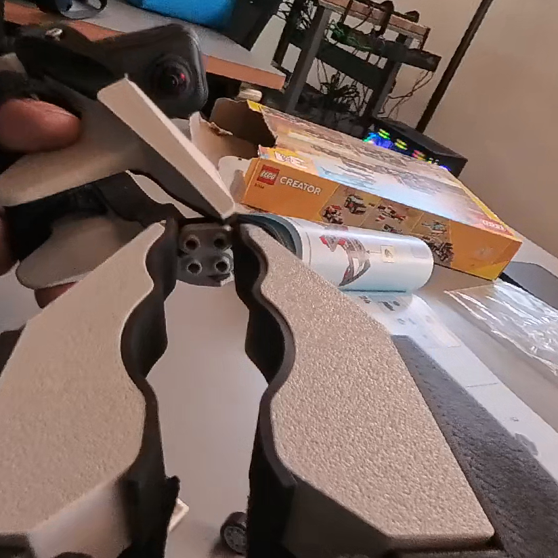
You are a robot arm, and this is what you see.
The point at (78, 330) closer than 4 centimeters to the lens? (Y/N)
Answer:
N
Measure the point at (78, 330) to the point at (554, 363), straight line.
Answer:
Somewhere around 42.1 centimeters.
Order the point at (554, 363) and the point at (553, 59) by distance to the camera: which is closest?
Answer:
That's the point at (554, 363).
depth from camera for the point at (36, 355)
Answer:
Maybe 8.5 centimeters.
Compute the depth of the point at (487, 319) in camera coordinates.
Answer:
Depth: 46.7 centimeters.
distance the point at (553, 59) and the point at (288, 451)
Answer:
Close to 326.9 centimeters.
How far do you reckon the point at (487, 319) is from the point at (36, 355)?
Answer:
My estimate is 43.3 centimeters.
